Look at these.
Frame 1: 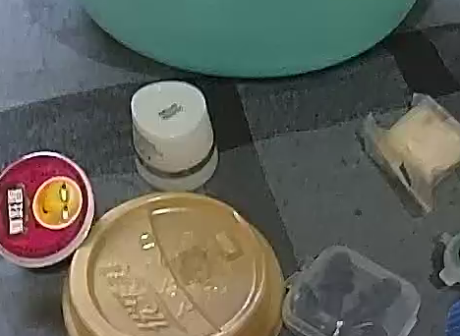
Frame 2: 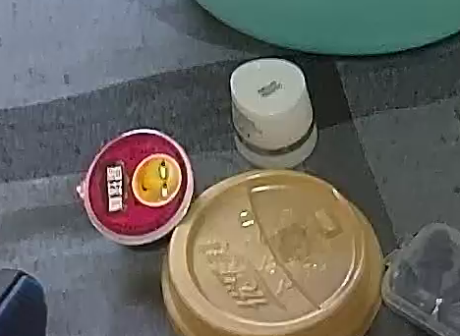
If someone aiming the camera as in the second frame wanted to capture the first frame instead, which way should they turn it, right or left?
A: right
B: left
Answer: A
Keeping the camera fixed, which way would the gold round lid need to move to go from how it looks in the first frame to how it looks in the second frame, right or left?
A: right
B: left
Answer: A
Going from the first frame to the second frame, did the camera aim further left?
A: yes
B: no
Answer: A
